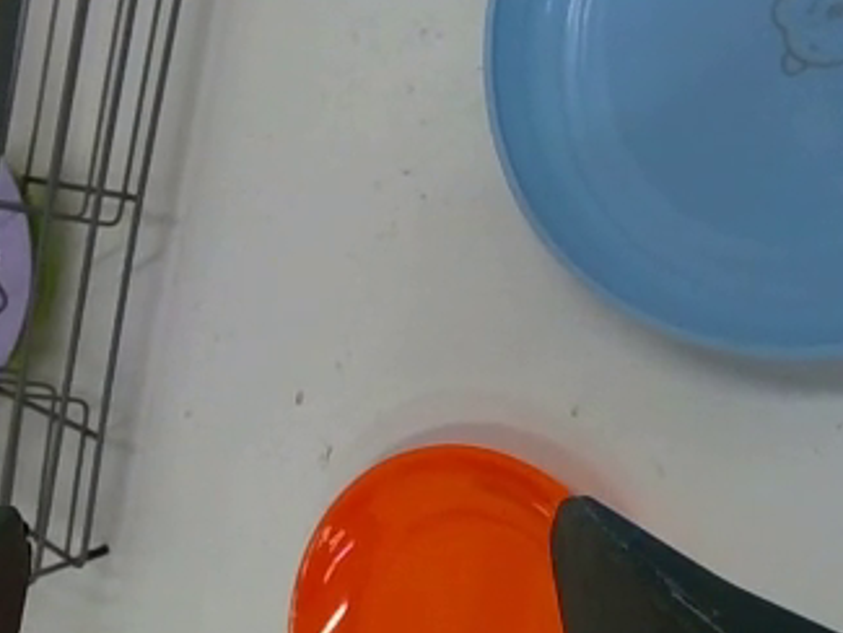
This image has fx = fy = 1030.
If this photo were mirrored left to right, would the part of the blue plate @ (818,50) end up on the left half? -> yes
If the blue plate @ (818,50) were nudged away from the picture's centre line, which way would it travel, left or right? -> right
